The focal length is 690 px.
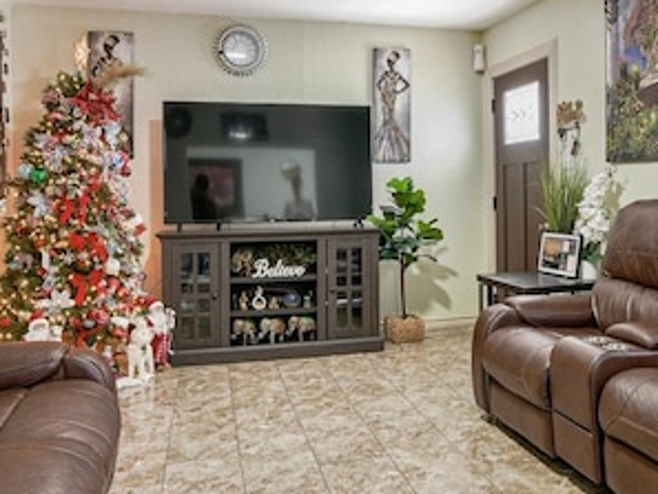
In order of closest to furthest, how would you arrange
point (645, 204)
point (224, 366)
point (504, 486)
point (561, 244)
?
point (504, 486) < point (645, 204) < point (561, 244) < point (224, 366)

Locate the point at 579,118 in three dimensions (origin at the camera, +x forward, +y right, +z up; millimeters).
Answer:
(4164, 1594, 817)

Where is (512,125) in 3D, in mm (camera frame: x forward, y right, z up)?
(5274, 1466, 968)

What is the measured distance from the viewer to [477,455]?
3010 millimetres

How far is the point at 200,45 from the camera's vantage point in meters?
5.38

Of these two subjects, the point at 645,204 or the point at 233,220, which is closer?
the point at 645,204

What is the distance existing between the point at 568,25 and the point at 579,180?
106 centimetres

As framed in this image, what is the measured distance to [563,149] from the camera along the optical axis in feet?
14.5

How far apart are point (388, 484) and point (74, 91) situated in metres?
3.11

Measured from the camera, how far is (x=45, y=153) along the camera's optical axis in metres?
4.36

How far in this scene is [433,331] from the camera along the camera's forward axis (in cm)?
571

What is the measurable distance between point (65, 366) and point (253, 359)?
244 centimetres

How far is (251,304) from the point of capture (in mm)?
5075

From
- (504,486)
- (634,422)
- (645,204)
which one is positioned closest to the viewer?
(634,422)

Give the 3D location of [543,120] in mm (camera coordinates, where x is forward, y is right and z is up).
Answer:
(4747, 1550, 909)

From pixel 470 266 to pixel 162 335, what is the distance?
259cm

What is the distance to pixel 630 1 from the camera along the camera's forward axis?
360 centimetres

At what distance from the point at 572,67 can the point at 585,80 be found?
20 centimetres

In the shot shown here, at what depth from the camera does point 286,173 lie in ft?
17.1

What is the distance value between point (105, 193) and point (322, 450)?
2.23 m

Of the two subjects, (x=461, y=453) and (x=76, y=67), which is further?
(x=76, y=67)

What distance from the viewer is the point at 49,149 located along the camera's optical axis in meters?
4.37

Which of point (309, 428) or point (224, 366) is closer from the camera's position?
point (309, 428)
